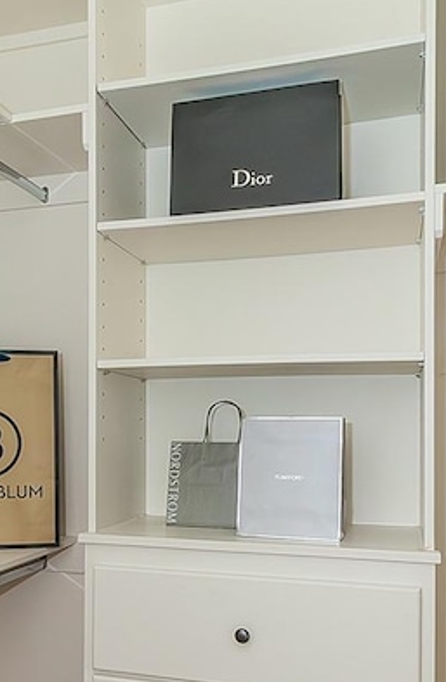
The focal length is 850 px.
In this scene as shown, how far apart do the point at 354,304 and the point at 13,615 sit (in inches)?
45.6

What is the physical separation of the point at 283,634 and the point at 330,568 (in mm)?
150

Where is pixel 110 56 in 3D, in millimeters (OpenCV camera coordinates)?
(-250, -607, 1882)

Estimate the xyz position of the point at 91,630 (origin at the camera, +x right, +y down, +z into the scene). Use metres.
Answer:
(-0.27, 0.58, 1.64)

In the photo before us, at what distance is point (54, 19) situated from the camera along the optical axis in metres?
2.18

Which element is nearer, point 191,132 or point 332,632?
point 332,632

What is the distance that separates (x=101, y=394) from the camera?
5.71 feet

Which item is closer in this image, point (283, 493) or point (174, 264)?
point (283, 493)

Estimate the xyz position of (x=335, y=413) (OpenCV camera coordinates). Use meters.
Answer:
(0.24, 0.17, 1.91)

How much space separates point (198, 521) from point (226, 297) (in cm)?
53

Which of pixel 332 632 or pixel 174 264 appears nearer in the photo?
pixel 332 632

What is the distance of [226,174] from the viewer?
1745mm

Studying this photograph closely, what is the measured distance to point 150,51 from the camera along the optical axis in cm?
213

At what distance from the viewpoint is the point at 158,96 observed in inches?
71.2

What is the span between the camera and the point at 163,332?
203 centimetres

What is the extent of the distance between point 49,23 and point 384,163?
928 millimetres

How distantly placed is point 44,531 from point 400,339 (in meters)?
0.92

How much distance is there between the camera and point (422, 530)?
1.62m

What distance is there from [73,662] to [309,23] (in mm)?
1620

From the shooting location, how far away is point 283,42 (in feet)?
6.68

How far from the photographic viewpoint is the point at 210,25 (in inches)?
82.4
